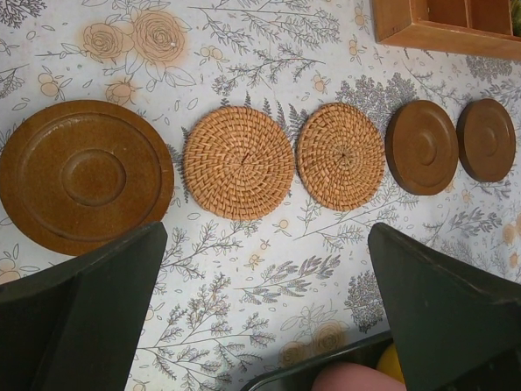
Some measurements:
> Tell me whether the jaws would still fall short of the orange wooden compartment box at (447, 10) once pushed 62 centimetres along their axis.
No
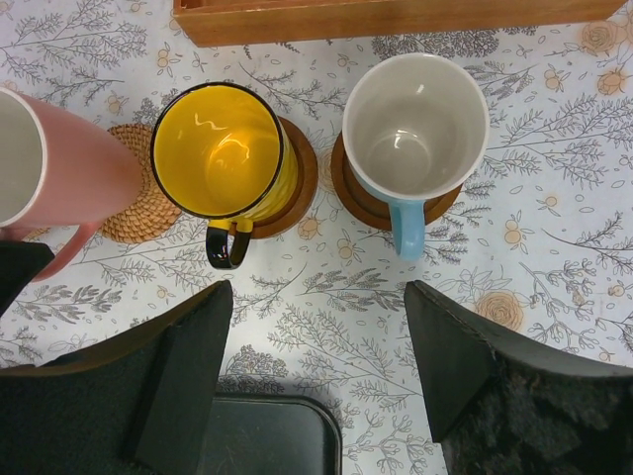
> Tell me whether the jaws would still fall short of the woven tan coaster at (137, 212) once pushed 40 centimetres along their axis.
No
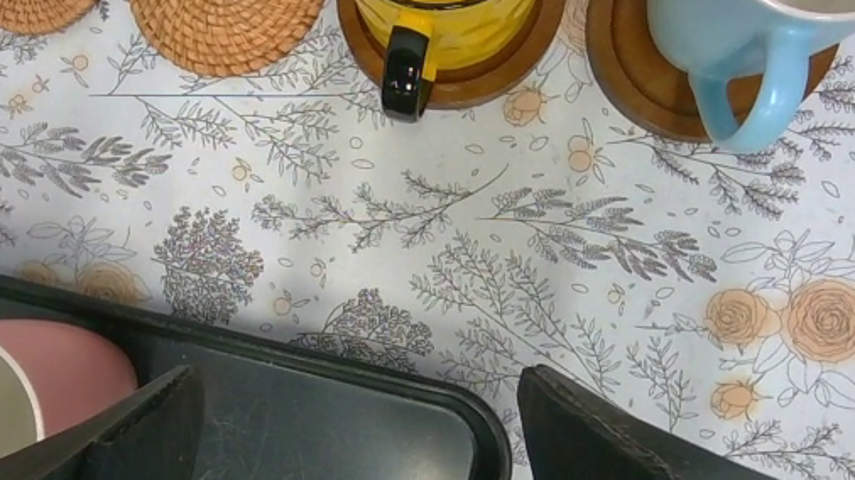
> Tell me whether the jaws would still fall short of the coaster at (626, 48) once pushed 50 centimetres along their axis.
No
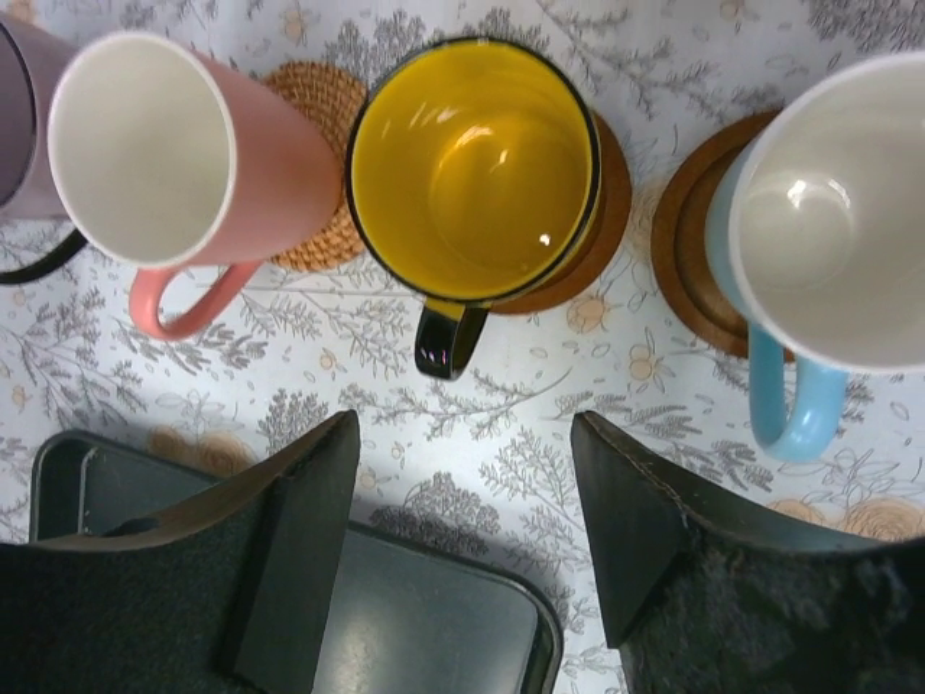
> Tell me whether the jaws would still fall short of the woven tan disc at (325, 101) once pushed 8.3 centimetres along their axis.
Yes
